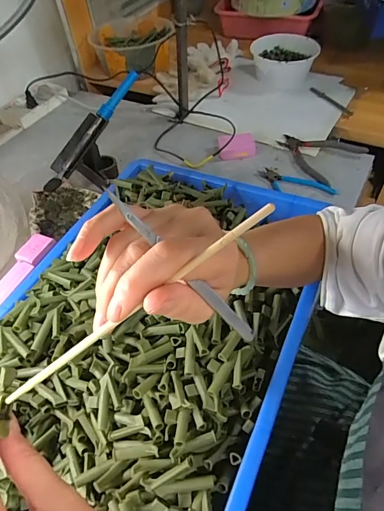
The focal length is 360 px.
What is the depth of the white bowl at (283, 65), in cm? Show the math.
Edge pixels: (249, 51), (320, 51)
Actual span ≈ 18.3 cm
Span in pixels = 320 − 249 = 71 px
Depth = focal length × actual span ÷ span in pixels = 360 × 18.3 ÷ 71 = 92.8 cm
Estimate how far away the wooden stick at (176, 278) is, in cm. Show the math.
Edge pixels: (5, 403), (273, 205)
Actual span ≈ 18.4 cm
Span in pixels = √((273 − 5)² + (403 − 205)²) = 333 px
Depth = focal length × actual span ÷ span in pixels = 360 × 18.4 ÷ 333 = 19.9 cm
